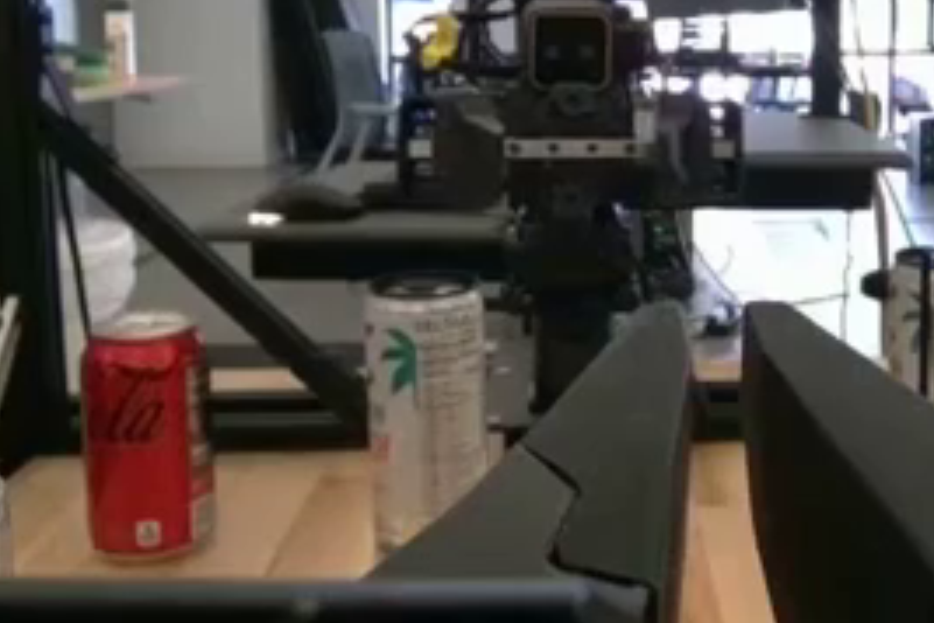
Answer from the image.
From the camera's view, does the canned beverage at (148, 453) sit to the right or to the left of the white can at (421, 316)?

left

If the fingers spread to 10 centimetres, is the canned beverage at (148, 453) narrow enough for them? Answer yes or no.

yes

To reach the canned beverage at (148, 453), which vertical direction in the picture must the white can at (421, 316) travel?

down

